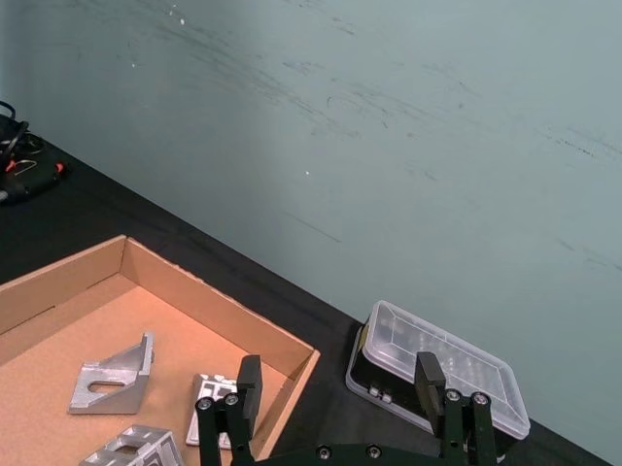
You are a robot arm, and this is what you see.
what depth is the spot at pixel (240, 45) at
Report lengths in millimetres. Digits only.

656

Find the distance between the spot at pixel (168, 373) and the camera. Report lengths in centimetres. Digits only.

28.3

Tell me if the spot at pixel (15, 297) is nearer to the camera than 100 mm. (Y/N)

N.

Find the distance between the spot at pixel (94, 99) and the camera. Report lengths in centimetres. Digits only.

79.7

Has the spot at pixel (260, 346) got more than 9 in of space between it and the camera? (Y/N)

Y.

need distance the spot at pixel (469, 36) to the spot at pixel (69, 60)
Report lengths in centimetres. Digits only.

77.3

